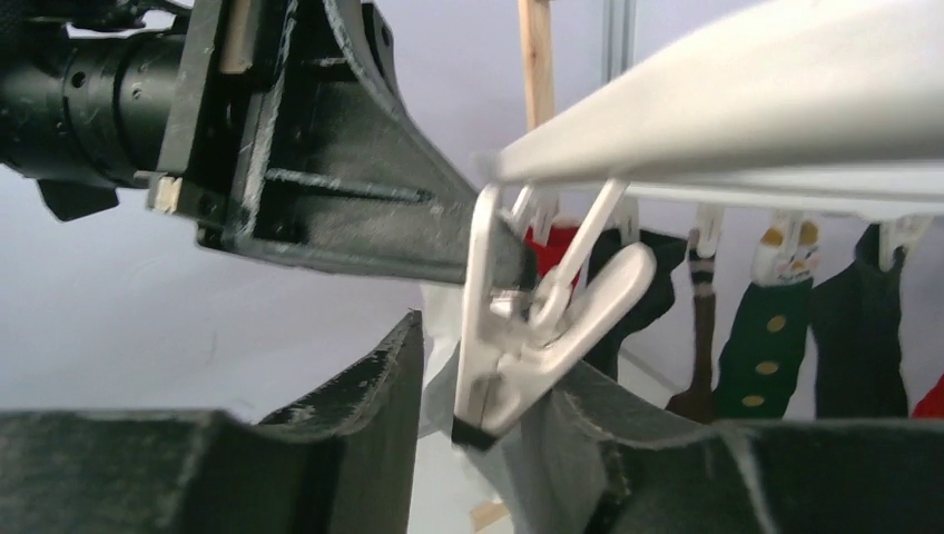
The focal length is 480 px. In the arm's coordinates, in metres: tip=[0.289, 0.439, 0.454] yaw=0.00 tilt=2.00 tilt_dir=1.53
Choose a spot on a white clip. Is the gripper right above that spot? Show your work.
White clip: pixel (519, 353)
Spot straight below the gripper: (470, 321)
Gap right in the image ≈ 0.012 m
Gap up in the image ≈ -0.047 m
Image right, in the arm's axes = (cos(yaw), sin(yaw)) = (cos(0.00), sin(0.00)) = (1.000, 0.000)
Image up, in the arm's axes = (-sin(yaw), cos(yaw)) = (0.000, 1.000)
Move = gap right × image right + gap up × image up = 0.012 × (1.000, 0.000) + (-0.047) × (0.000, 1.000) = (0.012, -0.047) m
New position = tip + move = (0.289, 0.439) + (0.012, -0.047) = (0.301, 0.392) m
Distance to move = √(0.012² + (-0.047)²) = 0.049 m
Lined up (within 0.02 m)? 0.049 ≥ 0.02, so no
